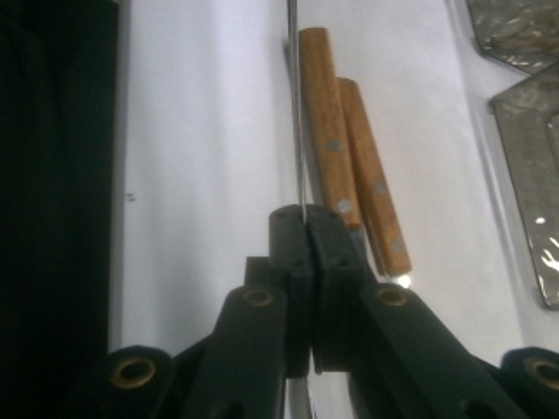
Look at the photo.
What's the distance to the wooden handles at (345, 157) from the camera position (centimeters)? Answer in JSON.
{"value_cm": 16.6}
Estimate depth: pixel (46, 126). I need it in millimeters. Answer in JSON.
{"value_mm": 122}
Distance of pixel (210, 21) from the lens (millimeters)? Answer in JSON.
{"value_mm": 167}
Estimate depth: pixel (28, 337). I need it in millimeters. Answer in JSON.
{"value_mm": 106}
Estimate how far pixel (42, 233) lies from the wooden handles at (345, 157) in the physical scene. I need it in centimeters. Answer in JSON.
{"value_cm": 11.8}
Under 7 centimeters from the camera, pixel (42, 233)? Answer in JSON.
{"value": false}
